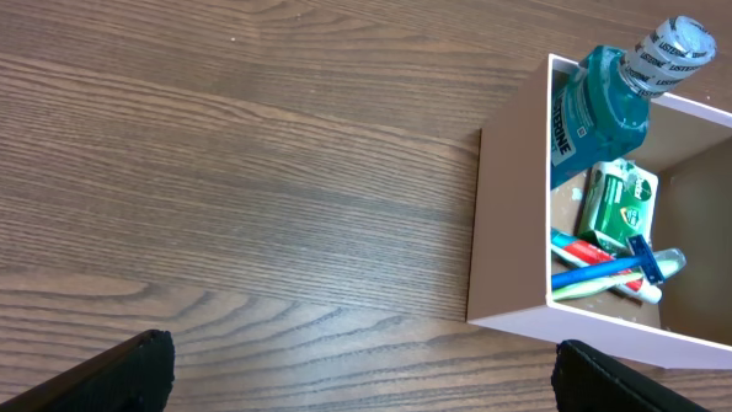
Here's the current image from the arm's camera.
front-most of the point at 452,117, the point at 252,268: the point at 252,268
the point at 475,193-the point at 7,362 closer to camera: the point at 7,362
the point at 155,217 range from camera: 11.3 inches
